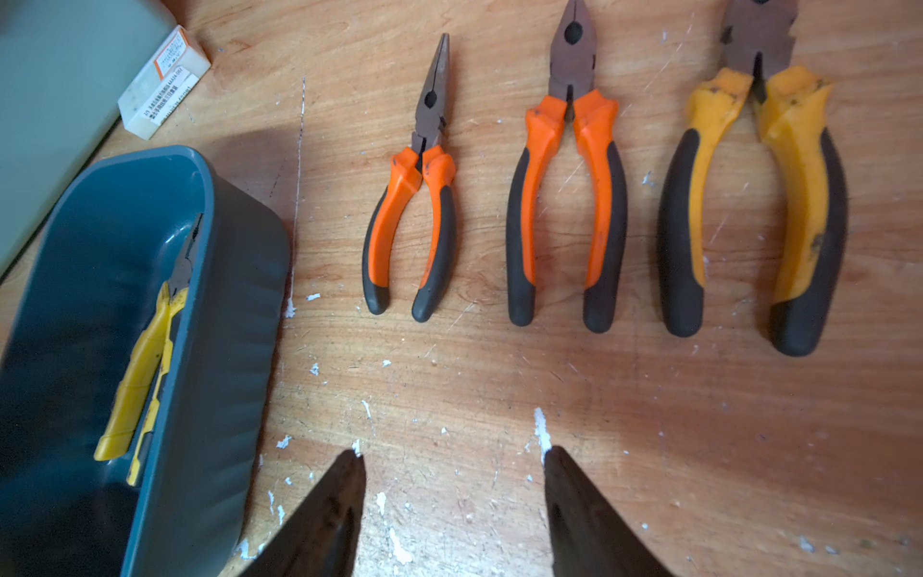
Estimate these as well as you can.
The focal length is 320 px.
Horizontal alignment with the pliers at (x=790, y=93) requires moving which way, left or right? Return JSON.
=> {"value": "right"}
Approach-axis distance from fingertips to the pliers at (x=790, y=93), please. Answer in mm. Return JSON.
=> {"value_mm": 86}
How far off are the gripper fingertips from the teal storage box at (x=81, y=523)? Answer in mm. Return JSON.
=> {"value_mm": 298}
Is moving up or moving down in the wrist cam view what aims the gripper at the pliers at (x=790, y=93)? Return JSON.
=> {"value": "up"}
